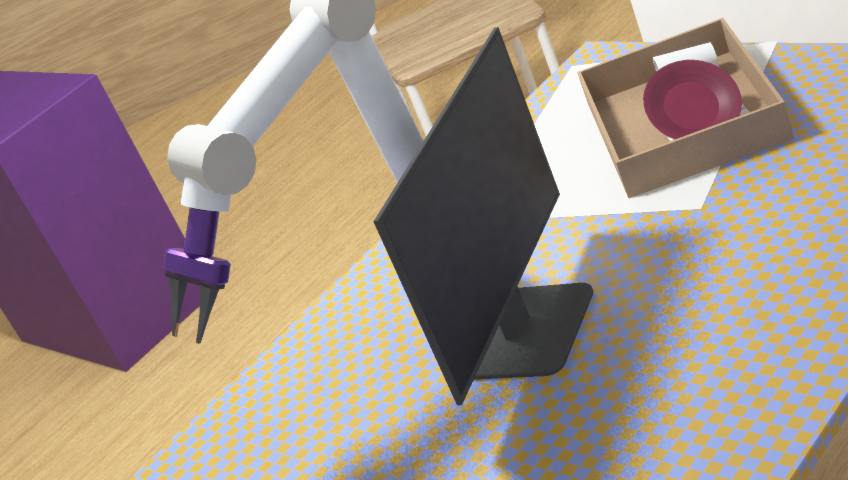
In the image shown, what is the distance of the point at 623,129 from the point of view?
8.575ft

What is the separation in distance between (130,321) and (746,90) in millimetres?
1943

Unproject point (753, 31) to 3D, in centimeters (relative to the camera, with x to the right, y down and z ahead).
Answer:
(70.6, -44.7, 296.5)

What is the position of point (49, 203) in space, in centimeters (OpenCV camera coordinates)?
(-97.2, -9.5, 359.0)

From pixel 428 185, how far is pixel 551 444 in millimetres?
404

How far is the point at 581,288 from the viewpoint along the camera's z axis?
7.285 feet

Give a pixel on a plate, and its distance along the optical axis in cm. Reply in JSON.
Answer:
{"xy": [690, 97], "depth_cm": 250.3}

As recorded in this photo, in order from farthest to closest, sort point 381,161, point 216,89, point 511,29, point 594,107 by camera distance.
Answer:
point 216,89
point 381,161
point 511,29
point 594,107

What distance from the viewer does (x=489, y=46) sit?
7.035 feet

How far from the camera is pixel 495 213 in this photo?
210.7cm

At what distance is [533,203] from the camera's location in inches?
88.01

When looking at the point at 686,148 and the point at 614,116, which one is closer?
the point at 686,148

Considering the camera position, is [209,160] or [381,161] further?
[381,161]

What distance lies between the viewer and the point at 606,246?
2313 mm

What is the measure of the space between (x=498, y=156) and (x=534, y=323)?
10.74 inches

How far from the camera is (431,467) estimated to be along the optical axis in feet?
6.57

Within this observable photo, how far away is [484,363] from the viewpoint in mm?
2148

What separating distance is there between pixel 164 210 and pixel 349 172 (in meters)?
0.71
